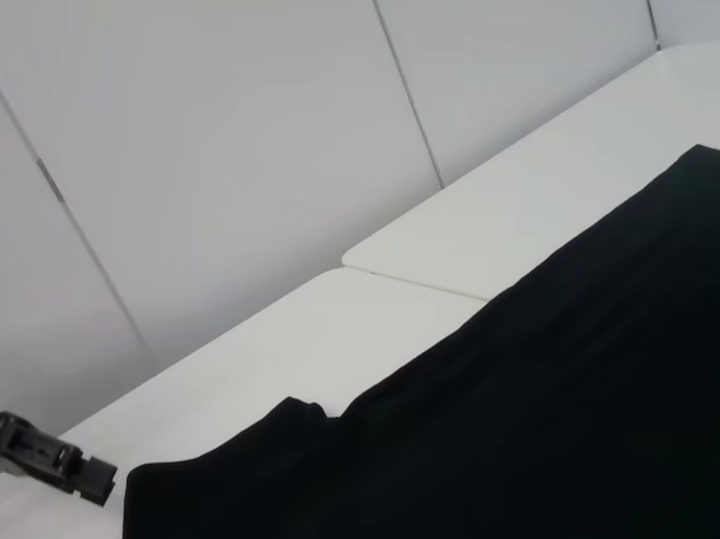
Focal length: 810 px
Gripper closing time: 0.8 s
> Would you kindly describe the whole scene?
A large piece of black fabric lies across white tabletops that meet at a narrow seam. Behind them is a pale panelled wall or partition with thin dividing lines. Part of a dark mechanical piece, probably the gripper, shows at the lower left, and the view is tilted.
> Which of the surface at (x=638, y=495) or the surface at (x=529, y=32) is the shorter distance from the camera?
The surface at (x=638, y=495).
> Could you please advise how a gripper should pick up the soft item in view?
Gently pinch a raised fold.
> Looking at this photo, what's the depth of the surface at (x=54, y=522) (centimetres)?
62.6cm.
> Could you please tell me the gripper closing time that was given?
0.8 s
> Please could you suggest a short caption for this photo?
Black cloth on white tables
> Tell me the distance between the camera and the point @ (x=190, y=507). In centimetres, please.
56.5cm.
